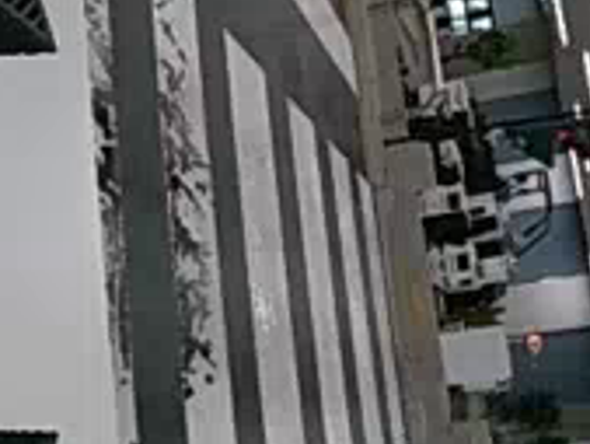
> Does point 553,382 sit beyond the 1000 centimetres mark from the camera? (Y/N)
Y
> Tell me whether point 207,389 is closer to the camera than point 85,141. (Y/N)
N
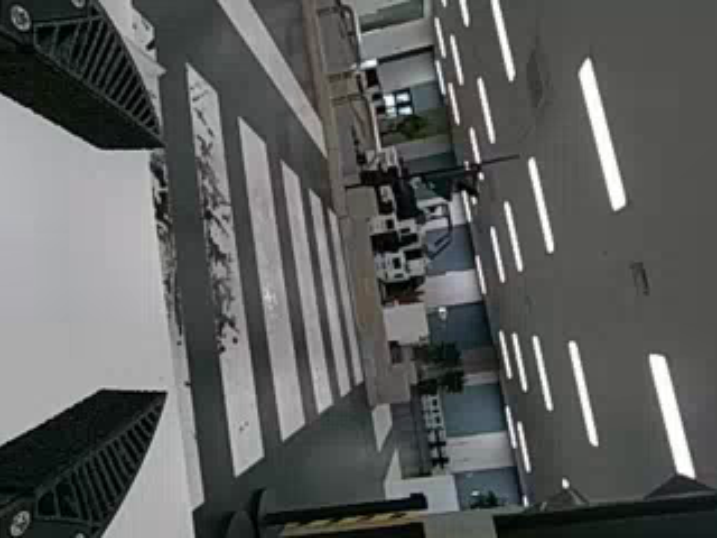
> Does point 491,77 sit beyond the 500 centimetres mark from the camera? (Y/N)
Y
> Tell me whether point 180,301 is closer to the camera than point 319,209. (Y/N)
Y
